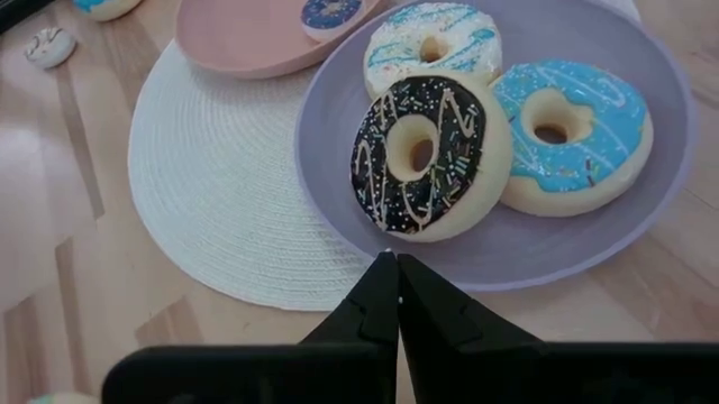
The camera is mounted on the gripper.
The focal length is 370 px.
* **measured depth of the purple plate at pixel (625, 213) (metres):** 0.158
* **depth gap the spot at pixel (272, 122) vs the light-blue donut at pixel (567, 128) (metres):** 0.082
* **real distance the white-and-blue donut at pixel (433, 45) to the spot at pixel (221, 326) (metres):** 0.203
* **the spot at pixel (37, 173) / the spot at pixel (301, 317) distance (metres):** 0.277
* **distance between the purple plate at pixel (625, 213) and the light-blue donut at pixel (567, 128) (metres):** 0.047
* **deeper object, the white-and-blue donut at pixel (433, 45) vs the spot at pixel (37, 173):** spot at pixel (37, 173)
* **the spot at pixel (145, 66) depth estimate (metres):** 0.332
